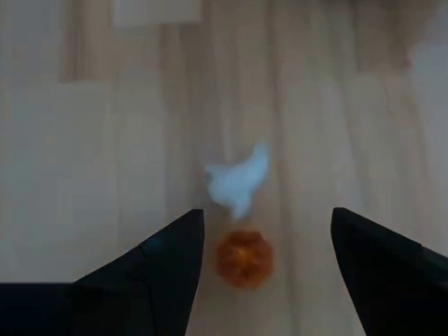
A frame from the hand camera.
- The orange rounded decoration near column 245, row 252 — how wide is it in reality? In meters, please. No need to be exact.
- It's about 0.02 meters across.
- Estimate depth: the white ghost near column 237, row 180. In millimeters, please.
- About 126 millimeters.
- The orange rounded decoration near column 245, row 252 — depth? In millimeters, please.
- 121 millimeters, roughly.
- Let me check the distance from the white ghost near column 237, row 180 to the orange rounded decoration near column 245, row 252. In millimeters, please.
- Estimated: 29 millimeters.
